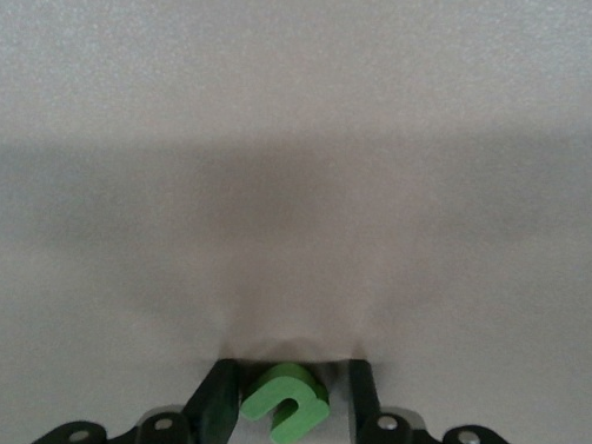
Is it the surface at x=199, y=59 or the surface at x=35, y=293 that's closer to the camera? surface at x=199, y=59
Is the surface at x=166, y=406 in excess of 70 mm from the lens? yes
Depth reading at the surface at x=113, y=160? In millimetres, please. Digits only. 137
